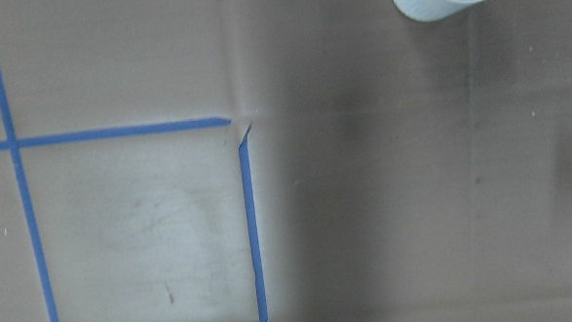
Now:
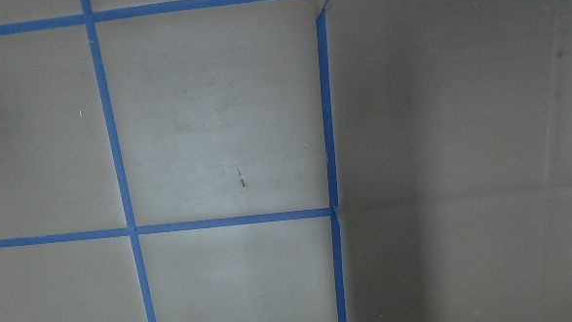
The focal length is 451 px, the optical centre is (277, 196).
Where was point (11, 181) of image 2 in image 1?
out of view
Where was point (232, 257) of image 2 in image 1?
out of view
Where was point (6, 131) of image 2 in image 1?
out of view
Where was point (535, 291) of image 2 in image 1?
out of view
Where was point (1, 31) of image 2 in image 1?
out of view
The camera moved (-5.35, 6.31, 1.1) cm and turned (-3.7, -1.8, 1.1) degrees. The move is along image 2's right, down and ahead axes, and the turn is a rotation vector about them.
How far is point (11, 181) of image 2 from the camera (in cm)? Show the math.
In image 1: out of view, so can't triangulate
Depth ~ 53.7 cm
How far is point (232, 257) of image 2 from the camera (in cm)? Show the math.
In image 1: out of view, so can't triangulate
Depth ~ 55.6 cm
